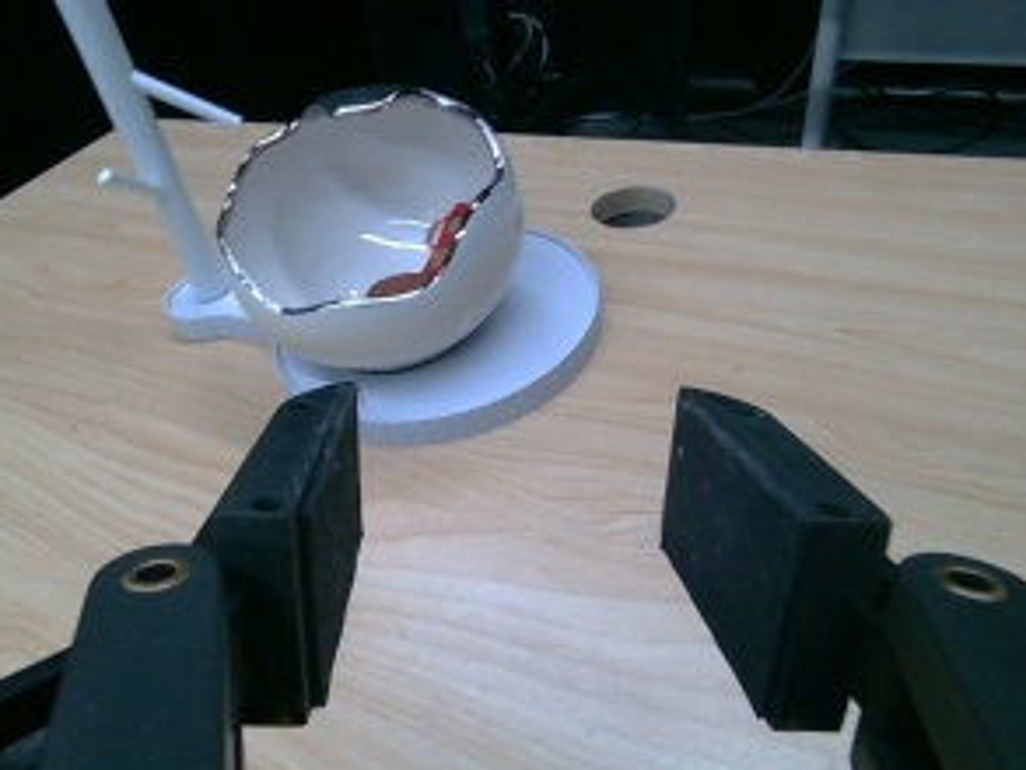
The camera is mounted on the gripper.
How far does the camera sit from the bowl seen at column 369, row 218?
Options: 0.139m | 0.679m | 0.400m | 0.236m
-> 0.400m
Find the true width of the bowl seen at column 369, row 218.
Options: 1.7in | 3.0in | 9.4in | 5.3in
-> 5.3in
